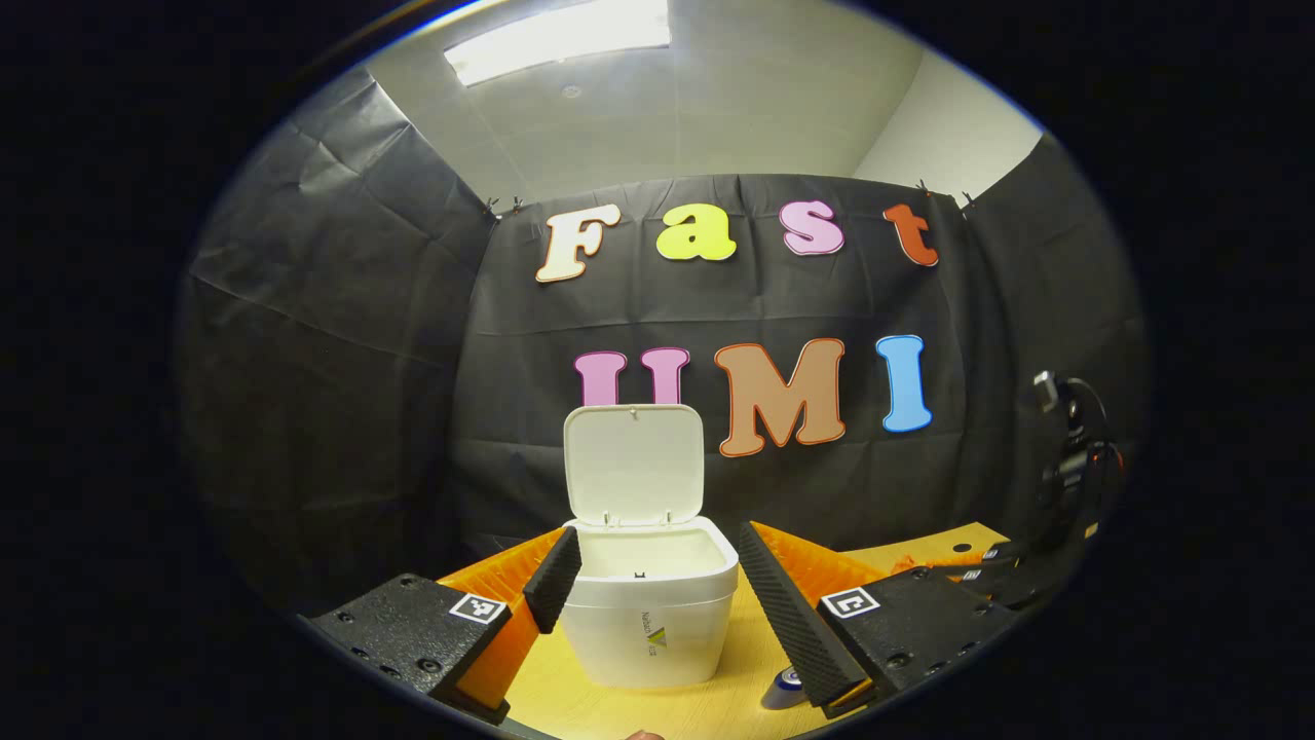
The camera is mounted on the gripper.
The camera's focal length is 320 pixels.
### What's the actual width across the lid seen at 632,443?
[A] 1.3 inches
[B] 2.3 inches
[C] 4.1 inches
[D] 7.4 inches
D

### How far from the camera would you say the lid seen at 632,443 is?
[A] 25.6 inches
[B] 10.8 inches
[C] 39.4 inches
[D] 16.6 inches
D

